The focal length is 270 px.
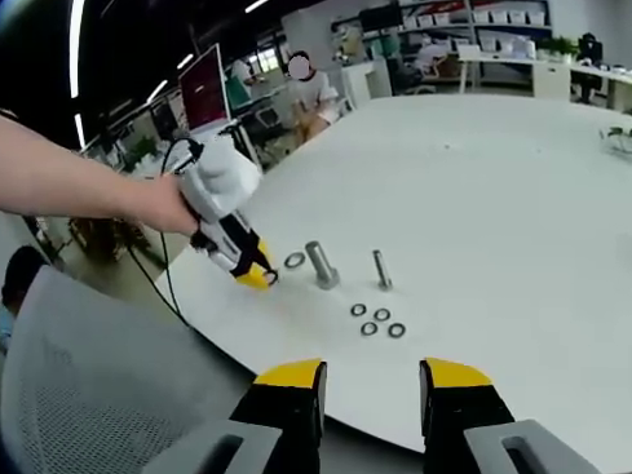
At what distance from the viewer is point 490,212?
1.178ft

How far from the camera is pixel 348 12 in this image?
3951mm

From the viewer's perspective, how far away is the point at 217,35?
3.98 metres

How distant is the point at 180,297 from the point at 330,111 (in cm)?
247.4

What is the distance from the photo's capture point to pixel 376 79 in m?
3.83

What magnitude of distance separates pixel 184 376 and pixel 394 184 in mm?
498

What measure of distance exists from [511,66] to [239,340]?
567.1 cm

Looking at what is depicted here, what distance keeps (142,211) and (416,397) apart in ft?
1.11

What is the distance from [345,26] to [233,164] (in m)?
5.51

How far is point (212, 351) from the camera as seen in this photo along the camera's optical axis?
35.1cm

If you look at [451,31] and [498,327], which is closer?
[498,327]

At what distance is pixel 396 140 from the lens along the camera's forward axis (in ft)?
2.26

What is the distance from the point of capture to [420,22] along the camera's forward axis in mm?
4130

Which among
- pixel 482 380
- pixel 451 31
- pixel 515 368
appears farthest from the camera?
pixel 451 31

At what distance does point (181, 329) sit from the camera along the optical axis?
403 millimetres

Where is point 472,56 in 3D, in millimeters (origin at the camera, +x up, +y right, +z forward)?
(2001, 1587, 2115)

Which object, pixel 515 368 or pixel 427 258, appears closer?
pixel 515 368

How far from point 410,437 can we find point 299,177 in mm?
615

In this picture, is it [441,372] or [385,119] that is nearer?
[441,372]

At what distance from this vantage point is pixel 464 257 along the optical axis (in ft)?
1.04

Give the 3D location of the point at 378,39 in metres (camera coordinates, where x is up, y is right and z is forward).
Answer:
(3.444, 0.917, 3.745)

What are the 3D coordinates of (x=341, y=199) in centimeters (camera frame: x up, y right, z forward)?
(7.3, 5.0, 52.9)

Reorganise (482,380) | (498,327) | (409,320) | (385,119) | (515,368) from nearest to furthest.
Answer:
1. (482,380)
2. (515,368)
3. (498,327)
4. (409,320)
5. (385,119)
